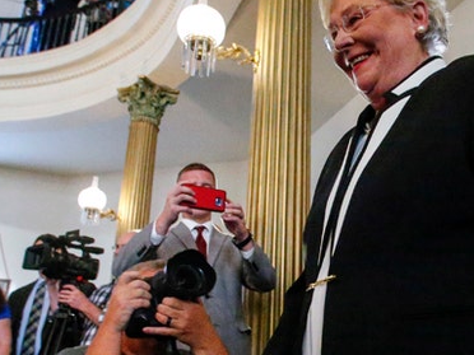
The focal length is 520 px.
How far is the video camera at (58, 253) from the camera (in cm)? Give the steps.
Opposite edges: (24, 253), (103, 253)
True span ≈ 35.4 cm
Span in pixels = 103 - 24 = 79 px
Distance = focal length × true span / span in pixels = 520 × 35.4 / 79 = 233.0 cm
